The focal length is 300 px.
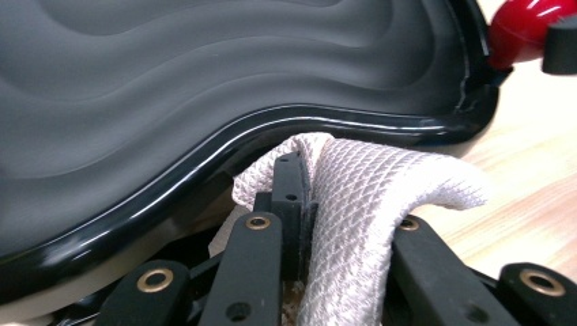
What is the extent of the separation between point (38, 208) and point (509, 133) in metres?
0.369

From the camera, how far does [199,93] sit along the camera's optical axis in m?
0.123

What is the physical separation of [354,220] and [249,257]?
0.086ft

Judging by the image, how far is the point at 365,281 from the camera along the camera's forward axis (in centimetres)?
6.6

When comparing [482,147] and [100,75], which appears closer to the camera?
[100,75]

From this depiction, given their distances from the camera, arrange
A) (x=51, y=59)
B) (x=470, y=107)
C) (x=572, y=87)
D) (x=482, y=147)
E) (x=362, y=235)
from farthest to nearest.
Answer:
(x=572, y=87)
(x=482, y=147)
(x=470, y=107)
(x=51, y=59)
(x=362, y=235)

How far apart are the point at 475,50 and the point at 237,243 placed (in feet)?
0.570

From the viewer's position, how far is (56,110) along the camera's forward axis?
110mm

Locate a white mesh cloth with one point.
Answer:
(368, 184)

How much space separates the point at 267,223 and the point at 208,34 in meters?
0.098

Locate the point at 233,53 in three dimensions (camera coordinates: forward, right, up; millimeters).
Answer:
(132, -25, 49)

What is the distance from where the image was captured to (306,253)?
8.1cm

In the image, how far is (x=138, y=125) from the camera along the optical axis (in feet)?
0.376

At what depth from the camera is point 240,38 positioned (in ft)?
0.443

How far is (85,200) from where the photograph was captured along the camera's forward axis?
0.102 metres

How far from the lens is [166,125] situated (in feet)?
0.379

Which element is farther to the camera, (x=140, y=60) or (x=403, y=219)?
(x=140, y=60)

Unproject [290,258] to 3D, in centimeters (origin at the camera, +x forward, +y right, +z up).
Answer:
(7.8, 0.1, -2.5)
